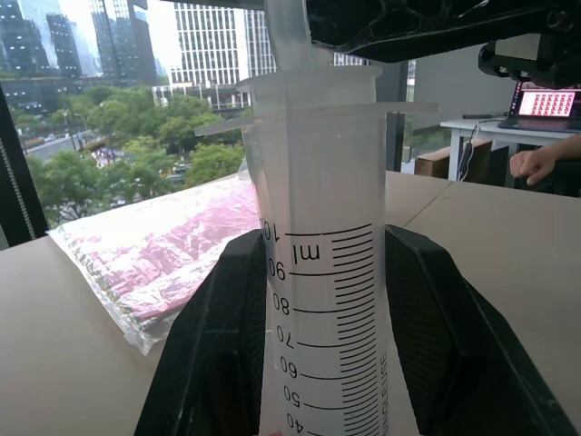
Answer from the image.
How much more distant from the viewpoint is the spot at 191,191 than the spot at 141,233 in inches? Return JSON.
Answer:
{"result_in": 5.7}
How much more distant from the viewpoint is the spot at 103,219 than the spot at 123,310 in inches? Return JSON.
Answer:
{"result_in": 6.0}
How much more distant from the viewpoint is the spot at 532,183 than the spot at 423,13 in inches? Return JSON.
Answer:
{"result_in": 31.1}
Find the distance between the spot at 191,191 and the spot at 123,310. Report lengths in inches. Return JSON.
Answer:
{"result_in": 11.2}
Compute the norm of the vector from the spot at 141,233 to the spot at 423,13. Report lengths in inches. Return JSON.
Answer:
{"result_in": 15.2}
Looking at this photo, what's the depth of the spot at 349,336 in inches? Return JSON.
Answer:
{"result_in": 3.7}
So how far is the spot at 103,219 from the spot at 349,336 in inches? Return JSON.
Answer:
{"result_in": 16.7}
